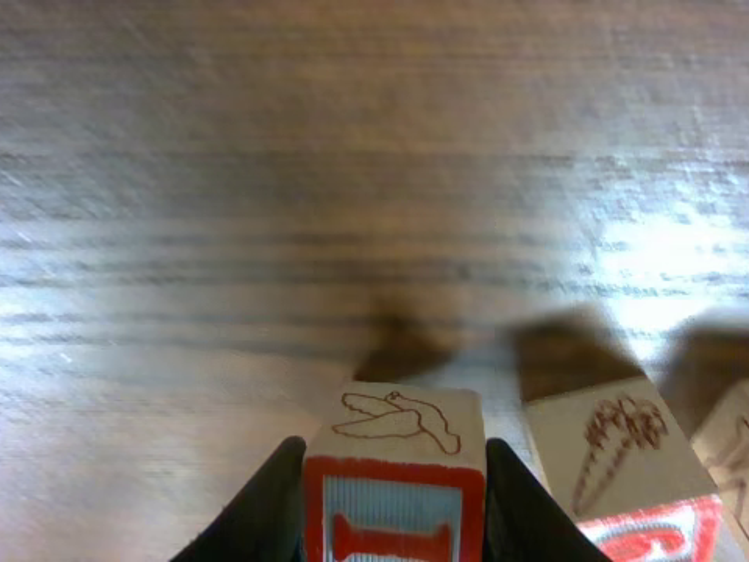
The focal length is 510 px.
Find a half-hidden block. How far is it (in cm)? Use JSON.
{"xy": [392, 476], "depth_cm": 7.7}
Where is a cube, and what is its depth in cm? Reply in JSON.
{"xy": [632, 486], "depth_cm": 9.8}
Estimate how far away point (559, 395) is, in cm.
12.0
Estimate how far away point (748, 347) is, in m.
0.114
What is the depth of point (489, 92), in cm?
7.8
